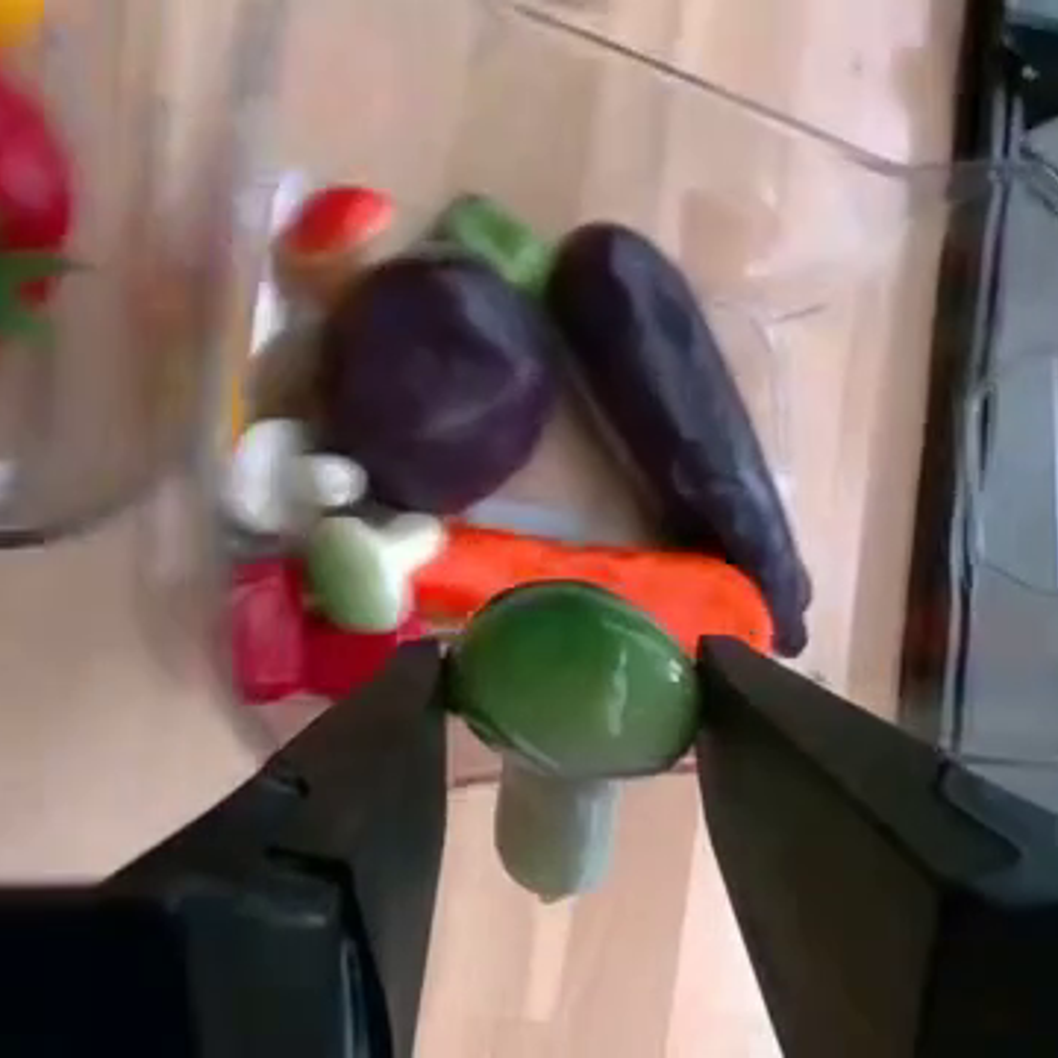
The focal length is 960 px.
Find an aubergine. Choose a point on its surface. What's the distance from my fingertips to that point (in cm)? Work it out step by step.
Where the fingertips would meet: pixel (558, 695), depth ≈ 10.9 cm
Aubergine: pixel (621, 298), depth ≈ 28.3 cm
Ahead = object depth − fingertip depth = 28.3 − 10.9 = 17.4 cm
Right of the fingertips ≈ 3.6 cm
Down from the fingertips ≈ -8.8 cm
Distance = √(ahead² + right² + down²) = √(17.4² + 3.6² + (-8.8)²) = 19.8 cm
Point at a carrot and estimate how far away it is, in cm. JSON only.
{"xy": [680, 586], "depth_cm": 29.3}
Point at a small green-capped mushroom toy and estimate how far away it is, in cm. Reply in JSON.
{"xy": [568, 671], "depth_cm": 10.8}
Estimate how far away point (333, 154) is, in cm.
28.1
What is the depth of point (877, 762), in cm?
7.5
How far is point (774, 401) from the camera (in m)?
0.366
